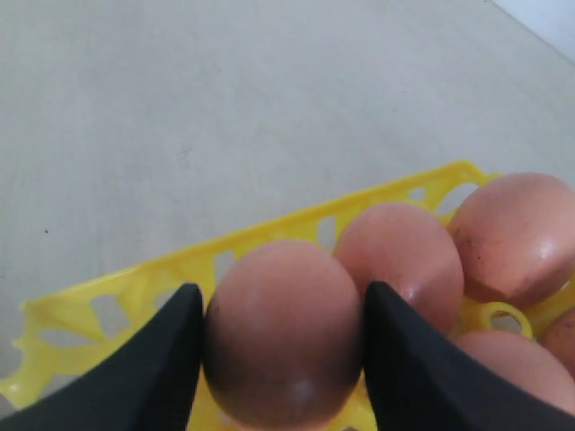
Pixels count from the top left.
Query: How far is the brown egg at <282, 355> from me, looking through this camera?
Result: I'd estimate 9.4 cm.
